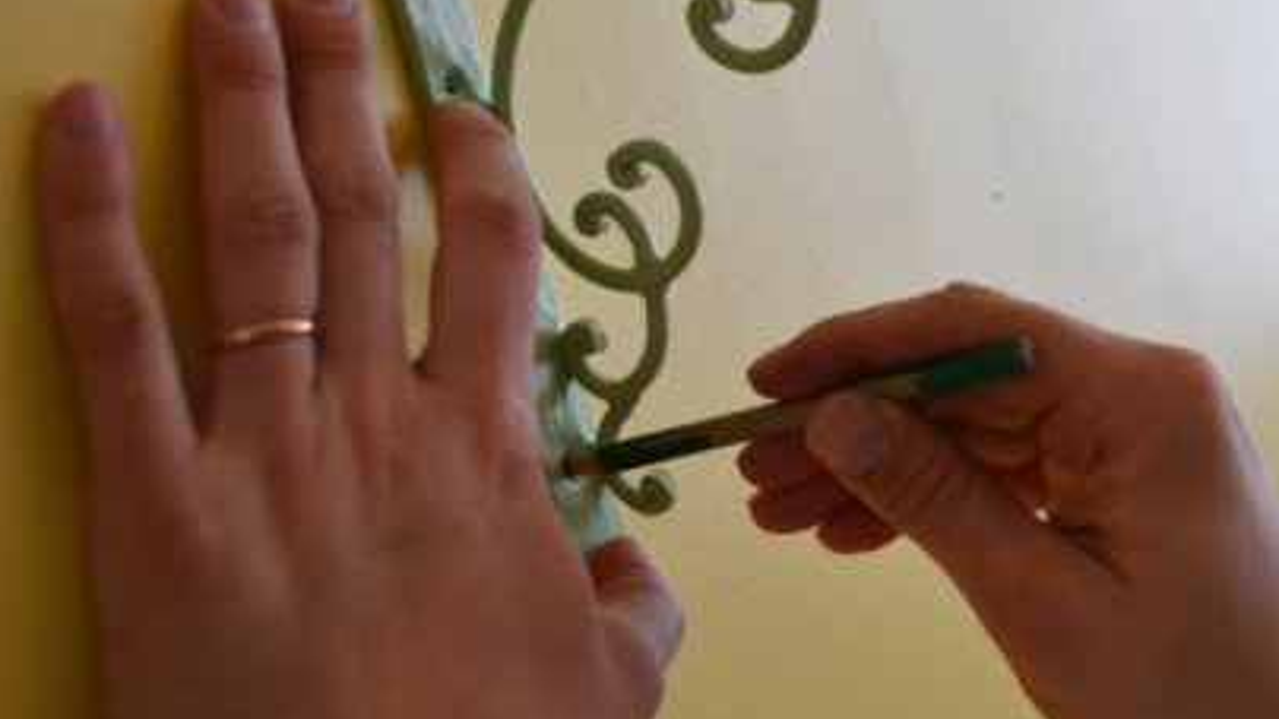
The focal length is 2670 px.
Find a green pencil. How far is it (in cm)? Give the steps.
Position in the image: (802, 410)
Edge pixels: (561, 470), (1030, 353)
Size in the image = sqrt((1030 - 561)**2 + (470 - 353)**2) = 483 px
Real size ~ 9.3 cm
Depth = focal length * real size / size in the image = 2670 * 9.3 / 483 = 51.4 cm
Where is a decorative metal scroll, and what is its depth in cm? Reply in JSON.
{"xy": [707, 20], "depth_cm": 50.1}
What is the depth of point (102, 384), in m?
0.45
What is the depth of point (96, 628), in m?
0.46
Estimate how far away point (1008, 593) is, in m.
0.55
